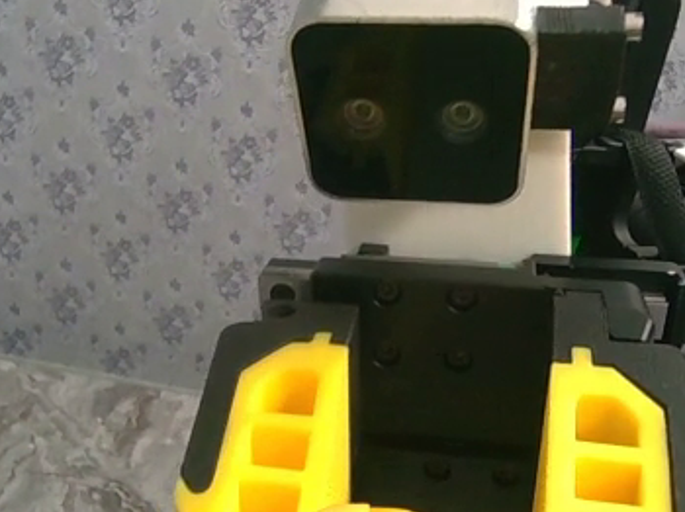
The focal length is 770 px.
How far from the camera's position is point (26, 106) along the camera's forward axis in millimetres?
730

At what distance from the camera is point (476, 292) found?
15.9 centimetres

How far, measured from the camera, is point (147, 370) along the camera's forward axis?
83.9cm

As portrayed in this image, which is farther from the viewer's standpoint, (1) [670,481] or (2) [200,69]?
(2) [200,69]

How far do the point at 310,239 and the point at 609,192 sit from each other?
515 mm

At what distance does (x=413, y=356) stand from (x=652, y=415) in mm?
53

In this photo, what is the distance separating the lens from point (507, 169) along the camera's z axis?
0.146 meters

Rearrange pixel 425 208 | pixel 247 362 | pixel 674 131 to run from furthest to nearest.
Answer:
1. pixel 674 131
2. pixel 425 208
3. pixel 247 362

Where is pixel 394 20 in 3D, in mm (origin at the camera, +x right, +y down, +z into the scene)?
(9, -39, 127)

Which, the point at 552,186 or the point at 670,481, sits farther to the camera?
the point at 552,186

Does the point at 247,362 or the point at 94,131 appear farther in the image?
the point at 94,131

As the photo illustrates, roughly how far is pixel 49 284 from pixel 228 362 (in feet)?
2.369

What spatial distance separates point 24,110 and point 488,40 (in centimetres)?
69.4

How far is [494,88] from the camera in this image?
0.435 ft

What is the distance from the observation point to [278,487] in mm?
127

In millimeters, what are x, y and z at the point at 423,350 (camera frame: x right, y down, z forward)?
(18, 21, 167)

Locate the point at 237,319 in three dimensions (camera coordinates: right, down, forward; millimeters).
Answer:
(-108, 66, 799)

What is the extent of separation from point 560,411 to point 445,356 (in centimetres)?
3.8

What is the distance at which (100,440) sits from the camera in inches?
26.97

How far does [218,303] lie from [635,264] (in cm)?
65.2

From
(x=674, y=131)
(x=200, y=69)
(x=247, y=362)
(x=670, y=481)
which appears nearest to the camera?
(x=670, y=481)

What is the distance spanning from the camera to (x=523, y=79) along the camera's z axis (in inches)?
5.13

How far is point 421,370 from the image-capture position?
0.169 meters
